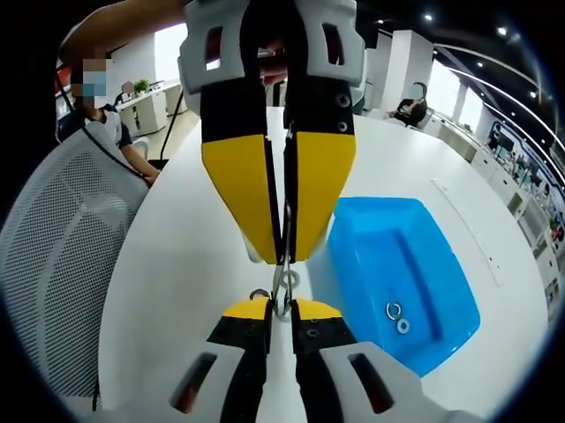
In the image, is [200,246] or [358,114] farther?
[358,114]

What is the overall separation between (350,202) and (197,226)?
0.557ft

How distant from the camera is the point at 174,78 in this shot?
2779 mm

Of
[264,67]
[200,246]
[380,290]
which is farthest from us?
[200,246]

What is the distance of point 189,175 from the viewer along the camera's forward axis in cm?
27.1

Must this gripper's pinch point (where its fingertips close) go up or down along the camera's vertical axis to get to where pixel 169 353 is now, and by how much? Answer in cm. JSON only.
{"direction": "down", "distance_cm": 5.5}

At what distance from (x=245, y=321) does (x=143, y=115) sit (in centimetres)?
356.8

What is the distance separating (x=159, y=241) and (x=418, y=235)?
302 millimetres

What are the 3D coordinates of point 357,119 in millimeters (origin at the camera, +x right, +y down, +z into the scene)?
(270, -355, 587)

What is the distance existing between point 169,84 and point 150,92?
2.433ft

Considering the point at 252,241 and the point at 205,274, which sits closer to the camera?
the point at 252,241

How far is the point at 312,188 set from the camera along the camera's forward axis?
61 mm

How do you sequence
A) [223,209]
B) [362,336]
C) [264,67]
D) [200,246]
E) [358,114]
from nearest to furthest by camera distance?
[264,67], [362,336], [200,246], [223,209], [358,114]

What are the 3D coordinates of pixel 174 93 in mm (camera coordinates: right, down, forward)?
(-2208, -2434, 2659)

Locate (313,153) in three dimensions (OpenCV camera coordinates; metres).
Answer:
(0.009, -0.020, 0.057)

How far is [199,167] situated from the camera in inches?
11.34

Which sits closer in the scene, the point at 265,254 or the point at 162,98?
the point at 265,254

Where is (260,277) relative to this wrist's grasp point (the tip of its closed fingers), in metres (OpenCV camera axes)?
(-0.026, -0.004, 0.040)

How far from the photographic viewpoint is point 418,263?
0.173 metres

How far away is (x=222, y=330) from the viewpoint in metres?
0.067

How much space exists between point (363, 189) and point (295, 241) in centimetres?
24.5

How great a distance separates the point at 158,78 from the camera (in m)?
2.653

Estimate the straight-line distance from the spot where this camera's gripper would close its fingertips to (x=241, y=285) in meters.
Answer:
0.054

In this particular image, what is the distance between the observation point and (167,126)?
2.554m

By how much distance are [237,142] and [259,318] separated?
0.076 meters

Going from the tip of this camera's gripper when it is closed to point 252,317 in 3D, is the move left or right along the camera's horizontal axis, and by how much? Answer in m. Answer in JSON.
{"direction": "left", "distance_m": 0.019}

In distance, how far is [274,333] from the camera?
129mm
